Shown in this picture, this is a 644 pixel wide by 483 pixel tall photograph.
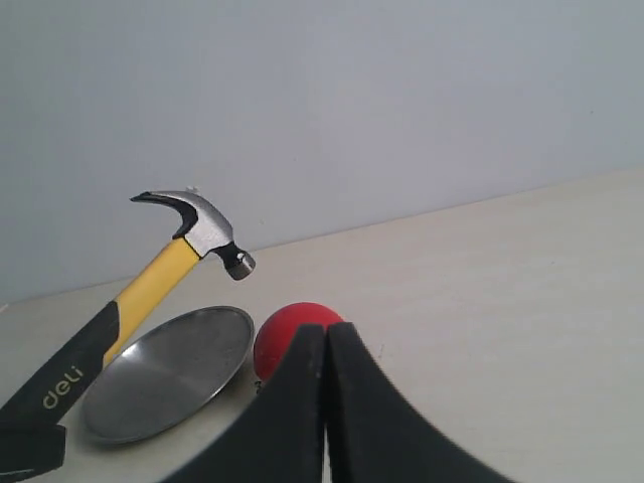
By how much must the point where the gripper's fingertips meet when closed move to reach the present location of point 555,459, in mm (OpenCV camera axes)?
(148, 117, 199)

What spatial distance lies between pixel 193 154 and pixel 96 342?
0.409 metres

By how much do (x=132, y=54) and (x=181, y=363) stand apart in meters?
0.405

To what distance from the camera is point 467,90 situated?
1.936ft

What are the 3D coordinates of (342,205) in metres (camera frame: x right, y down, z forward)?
(0.032, -0.024, 0.710)

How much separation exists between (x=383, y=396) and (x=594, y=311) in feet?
1.329

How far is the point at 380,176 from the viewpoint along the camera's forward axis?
0.673m

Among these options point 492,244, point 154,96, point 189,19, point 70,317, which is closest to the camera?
point 492,244

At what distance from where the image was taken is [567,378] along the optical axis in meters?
0.370

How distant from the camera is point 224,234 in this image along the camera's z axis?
0.434m

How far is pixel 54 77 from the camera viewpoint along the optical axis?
708mm

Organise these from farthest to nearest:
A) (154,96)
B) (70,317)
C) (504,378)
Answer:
1. (70,317)
2. (154,96)
3. (504,378)

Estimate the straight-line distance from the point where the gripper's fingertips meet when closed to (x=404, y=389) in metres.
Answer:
0.322

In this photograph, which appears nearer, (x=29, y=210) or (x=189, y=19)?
(x=189, y=19)

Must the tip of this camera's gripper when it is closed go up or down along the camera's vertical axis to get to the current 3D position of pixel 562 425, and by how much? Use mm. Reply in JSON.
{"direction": "down", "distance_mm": 103}

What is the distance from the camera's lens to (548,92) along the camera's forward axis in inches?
22.51

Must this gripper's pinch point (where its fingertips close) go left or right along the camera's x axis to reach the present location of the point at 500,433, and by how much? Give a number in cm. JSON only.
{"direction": "right", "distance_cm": 12.4}

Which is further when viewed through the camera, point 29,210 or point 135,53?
point 29,210

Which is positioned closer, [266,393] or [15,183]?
[266,393]

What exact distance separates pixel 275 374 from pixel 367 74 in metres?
0.558

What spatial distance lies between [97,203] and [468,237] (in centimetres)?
58.7

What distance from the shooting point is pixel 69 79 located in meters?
0.704

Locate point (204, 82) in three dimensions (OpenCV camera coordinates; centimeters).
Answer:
(-15.3, -18.6, 65.9)

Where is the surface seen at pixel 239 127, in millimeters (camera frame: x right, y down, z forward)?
(-111, -131, 682)

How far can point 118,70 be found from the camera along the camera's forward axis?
680 millimetres

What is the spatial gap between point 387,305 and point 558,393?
19.8 cm

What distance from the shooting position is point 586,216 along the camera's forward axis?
1.795 feet
